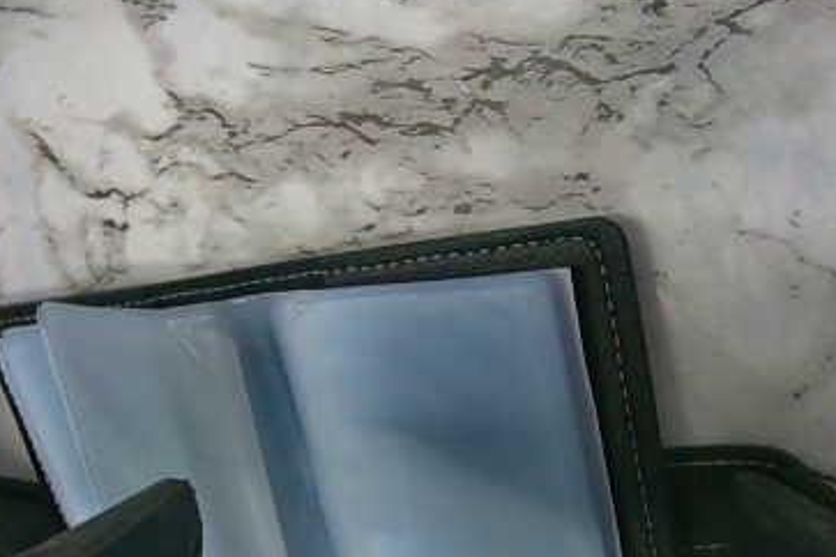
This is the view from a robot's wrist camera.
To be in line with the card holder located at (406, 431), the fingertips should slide 10 millimetres to the left.
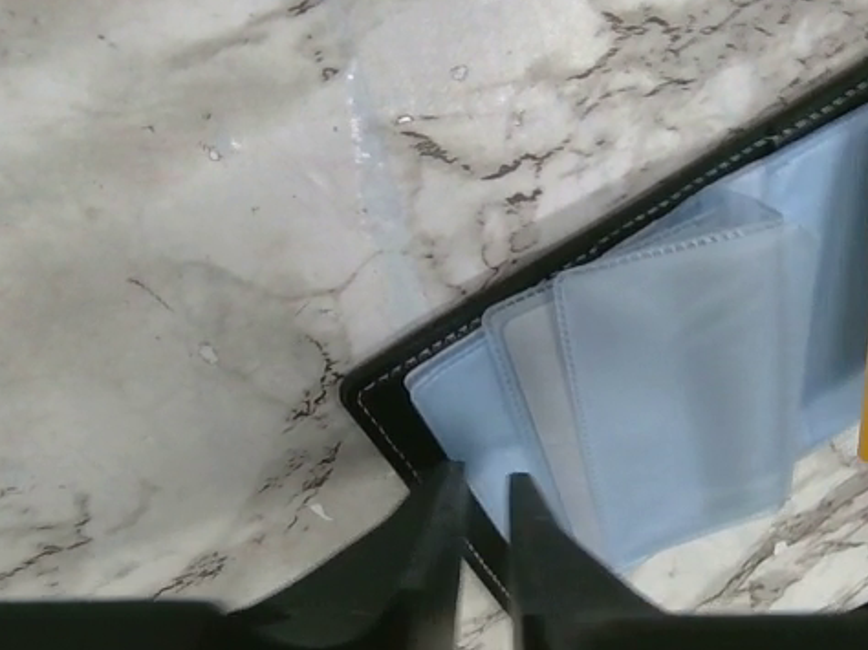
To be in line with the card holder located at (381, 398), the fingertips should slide 19 millimetres to the left.
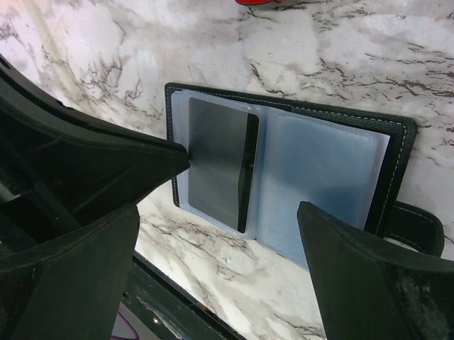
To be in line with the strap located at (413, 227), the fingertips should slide 94 millimetres to the right.
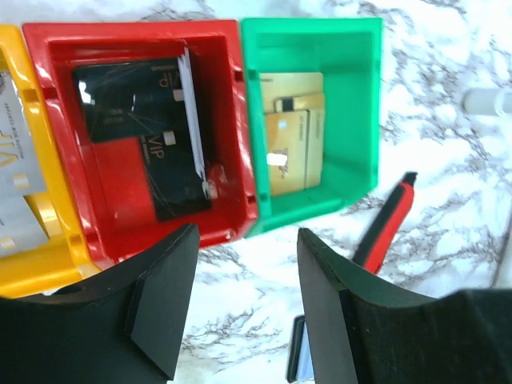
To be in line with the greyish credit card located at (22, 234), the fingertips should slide 181 millimetres to the left.
